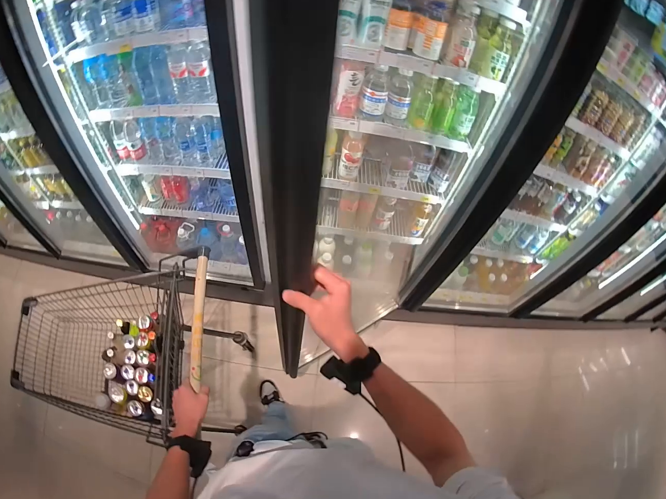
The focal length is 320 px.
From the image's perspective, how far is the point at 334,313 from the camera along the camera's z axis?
414 millimetres

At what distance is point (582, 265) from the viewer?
1.056 meters

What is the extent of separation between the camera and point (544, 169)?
83.7 cm

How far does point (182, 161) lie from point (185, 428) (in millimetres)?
881

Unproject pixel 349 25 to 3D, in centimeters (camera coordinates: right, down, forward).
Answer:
(5.2, -51.7, 59.6)

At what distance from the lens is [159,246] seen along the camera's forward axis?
49.62 inches

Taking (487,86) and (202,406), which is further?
(487,86)

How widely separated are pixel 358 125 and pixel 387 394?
2.236ft

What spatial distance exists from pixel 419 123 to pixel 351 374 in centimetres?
69.4

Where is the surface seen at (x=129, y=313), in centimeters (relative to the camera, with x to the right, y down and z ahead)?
(-73.1, 23.1, 95.5)

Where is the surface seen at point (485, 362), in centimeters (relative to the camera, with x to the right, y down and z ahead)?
(87.7, 62.5, 155.7)

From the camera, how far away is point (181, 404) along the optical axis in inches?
20.51

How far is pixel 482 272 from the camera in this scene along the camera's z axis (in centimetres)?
140.3

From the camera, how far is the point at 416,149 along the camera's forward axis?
986 millimetres

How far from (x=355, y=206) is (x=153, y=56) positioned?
85.6cm

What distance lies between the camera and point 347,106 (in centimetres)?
80.2

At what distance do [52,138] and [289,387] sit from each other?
1.455 meters

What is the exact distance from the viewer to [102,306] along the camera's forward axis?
876 mm

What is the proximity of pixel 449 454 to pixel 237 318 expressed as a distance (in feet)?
4.522
